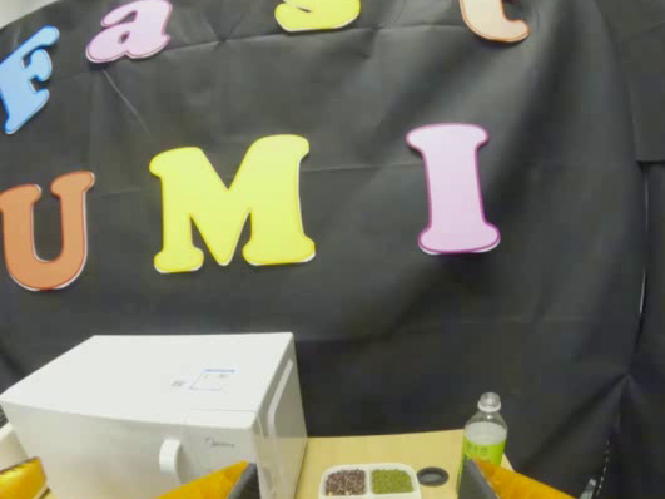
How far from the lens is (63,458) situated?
0.409 m

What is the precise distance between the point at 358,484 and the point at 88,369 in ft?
1.611

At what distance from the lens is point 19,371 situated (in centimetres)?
83.3

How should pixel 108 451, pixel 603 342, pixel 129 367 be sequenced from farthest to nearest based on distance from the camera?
pixel 603 342 > pixel 129 367 > pixel 108 451

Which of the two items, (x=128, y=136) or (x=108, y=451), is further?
(x=128, y=136)

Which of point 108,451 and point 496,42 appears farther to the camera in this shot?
point 496,42

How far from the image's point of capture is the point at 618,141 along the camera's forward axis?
0.731 metres

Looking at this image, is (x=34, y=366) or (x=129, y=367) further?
(x=34, y=366)

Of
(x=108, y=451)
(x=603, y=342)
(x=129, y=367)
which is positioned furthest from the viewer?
(x=603, y=342)

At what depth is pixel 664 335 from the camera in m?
0.648

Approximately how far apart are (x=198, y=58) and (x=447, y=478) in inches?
43.53

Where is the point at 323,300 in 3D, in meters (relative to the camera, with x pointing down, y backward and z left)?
(0.119, -0.825, 0.018)

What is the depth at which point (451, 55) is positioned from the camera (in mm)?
782

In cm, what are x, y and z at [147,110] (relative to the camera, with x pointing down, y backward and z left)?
(-38.1, -81.6, 42.5)

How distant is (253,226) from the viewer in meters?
0.840

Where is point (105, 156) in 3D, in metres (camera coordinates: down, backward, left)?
(-0.267, -0.806, 0.520)

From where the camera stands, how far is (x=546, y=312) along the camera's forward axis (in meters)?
0.778

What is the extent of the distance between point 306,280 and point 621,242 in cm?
72.1

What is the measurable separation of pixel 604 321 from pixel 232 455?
0.838 meters

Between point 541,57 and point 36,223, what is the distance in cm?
127.6

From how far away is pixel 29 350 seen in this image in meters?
0.832

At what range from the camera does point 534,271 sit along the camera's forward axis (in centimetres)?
77.9

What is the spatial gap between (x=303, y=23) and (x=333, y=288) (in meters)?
0.708
